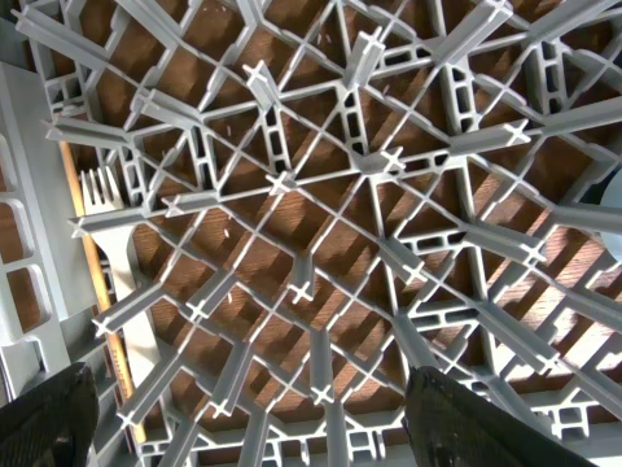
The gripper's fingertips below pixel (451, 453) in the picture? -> No.
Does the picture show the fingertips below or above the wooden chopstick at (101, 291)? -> Below.
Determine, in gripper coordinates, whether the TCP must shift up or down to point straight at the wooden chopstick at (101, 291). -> Down.
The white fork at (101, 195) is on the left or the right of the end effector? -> Left.
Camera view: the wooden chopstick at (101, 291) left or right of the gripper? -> Left.
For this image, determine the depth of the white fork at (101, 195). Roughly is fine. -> 29cm.
